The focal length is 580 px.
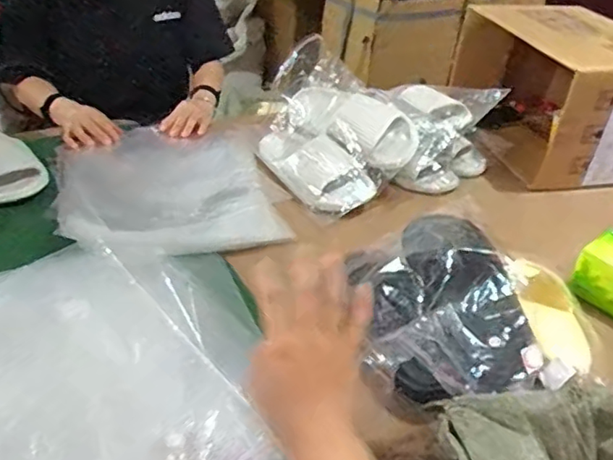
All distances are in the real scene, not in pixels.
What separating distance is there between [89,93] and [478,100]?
0.92 metres

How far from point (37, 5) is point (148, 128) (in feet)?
1.31

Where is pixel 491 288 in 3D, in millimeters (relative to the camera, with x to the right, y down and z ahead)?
(217, 69, 679)

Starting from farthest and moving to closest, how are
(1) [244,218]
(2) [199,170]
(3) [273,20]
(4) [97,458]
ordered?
(3) [273,20] > (2) [199,170] > (1) [244,218] > (4) [97,458]

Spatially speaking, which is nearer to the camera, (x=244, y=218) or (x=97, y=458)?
(x=97, y=458)

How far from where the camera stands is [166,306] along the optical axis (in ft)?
2.36

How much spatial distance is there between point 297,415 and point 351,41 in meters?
1.85

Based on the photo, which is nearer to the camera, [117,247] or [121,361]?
[121,361]

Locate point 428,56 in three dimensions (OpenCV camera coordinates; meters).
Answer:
(0.419, -0.597, 1.972)

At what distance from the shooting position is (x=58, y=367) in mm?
607

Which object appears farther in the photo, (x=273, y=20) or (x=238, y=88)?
(x=273, y=20)

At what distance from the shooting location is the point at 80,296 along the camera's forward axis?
0.68 m

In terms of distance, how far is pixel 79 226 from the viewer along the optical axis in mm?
782

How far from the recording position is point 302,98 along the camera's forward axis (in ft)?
3.58

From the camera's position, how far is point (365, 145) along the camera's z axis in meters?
0.96

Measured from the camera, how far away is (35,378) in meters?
0.59

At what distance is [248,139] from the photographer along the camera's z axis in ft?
3.74

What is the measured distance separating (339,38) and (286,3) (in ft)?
1.72

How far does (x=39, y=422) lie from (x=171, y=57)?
3.039 ft

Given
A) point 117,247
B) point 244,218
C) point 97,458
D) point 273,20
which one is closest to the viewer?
point 97,458

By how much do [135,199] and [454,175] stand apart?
0.54m

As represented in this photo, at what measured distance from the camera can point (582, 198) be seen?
1030 mm

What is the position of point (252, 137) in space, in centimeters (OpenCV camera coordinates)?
(-10.8, -18.5, 115.2)
